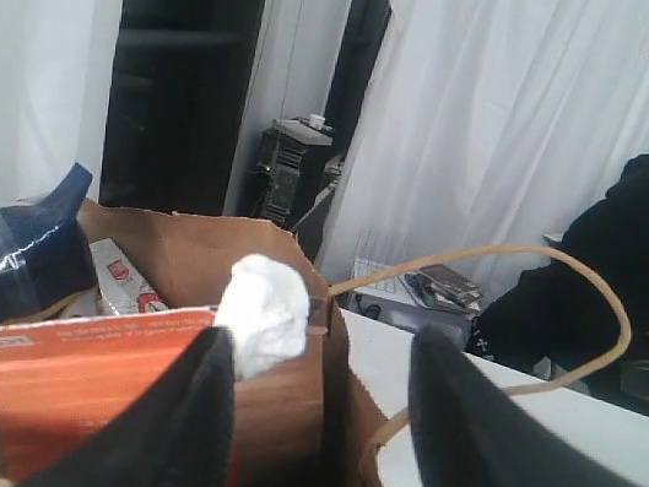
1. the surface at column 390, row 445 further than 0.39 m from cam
Yes.
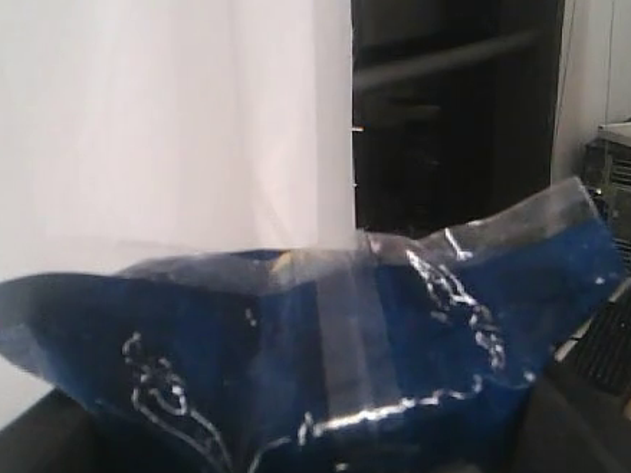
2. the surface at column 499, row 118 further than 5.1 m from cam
No.
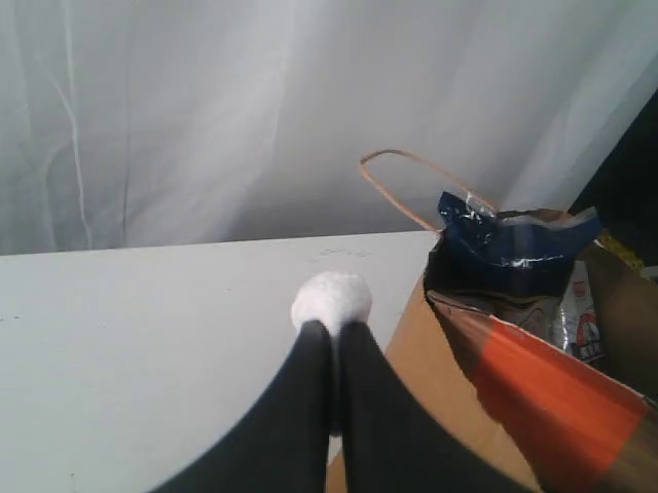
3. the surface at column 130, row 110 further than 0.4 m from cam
Yes.
